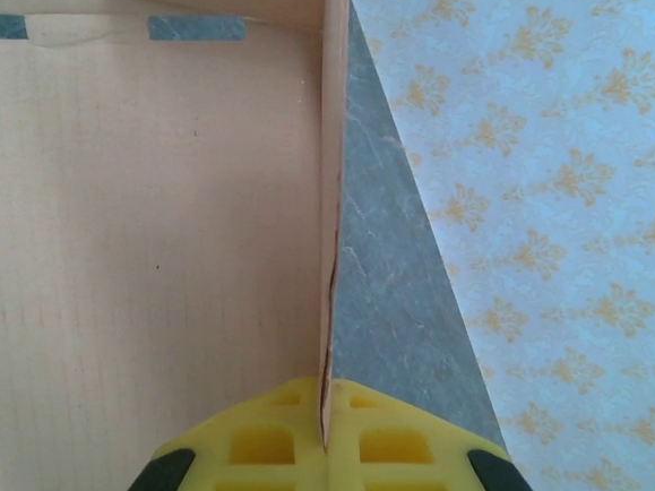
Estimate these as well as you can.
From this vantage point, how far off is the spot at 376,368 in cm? 40.0cm
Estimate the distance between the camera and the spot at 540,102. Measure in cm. 43.3cm
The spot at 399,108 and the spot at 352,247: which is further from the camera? the spot at 399,108
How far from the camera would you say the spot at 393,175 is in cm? 47.9cm
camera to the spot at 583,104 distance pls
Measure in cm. 41.3cm
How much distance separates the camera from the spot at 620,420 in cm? 49.0cm
